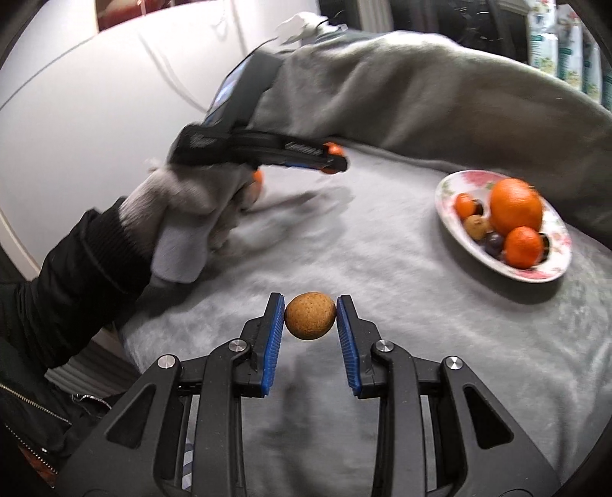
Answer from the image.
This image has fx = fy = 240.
the spot at pixel (187, 107) camera distance:
37.8 cm
farther from lens, the spot at pixel (419, 311) or the spot at pixel (446, 105):
The spot at pixel (446, 105)
farther object (the spot at pixel (335, 340) | the spot at pixel (335, 169)):
The spot at pixel (335, 169)
deeper of the spot at pixel (287, 153) and the spot at pixel (317, 289):
The spot at pixel (317, 289)
the spot at pixel (335, 340) distance from the spot at pixel (419, 311):
6.9 cm
